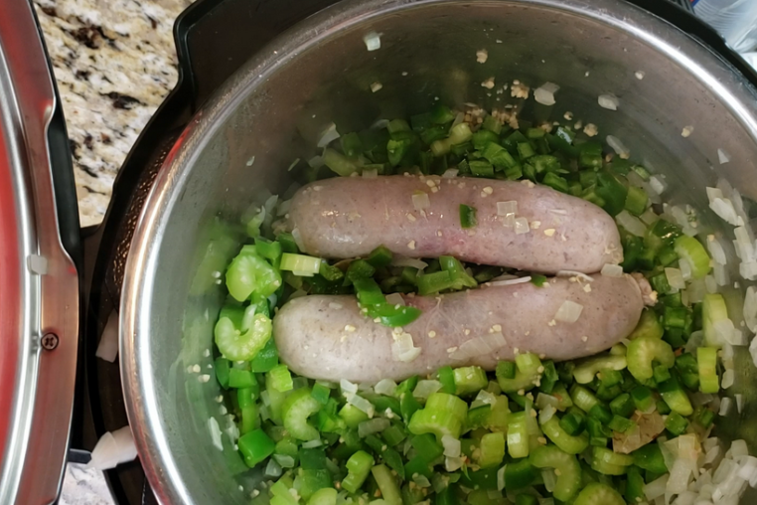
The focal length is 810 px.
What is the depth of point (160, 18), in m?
0.331
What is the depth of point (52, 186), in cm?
25.9
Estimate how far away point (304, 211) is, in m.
0.308
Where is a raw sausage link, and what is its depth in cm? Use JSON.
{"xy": [456, 324], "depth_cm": 30.8}
